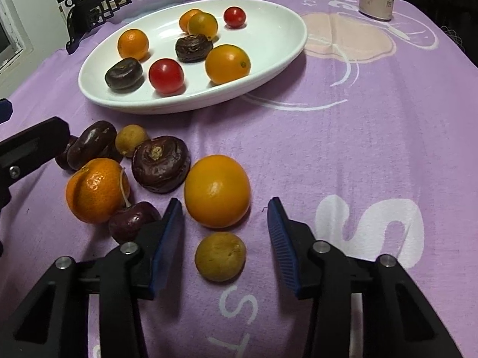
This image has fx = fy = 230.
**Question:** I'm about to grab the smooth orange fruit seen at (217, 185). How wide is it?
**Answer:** 3.4 cm

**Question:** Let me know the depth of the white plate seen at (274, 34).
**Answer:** 24.6 cm

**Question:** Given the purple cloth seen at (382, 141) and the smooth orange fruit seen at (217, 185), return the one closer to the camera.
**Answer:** the smooth orange fruit

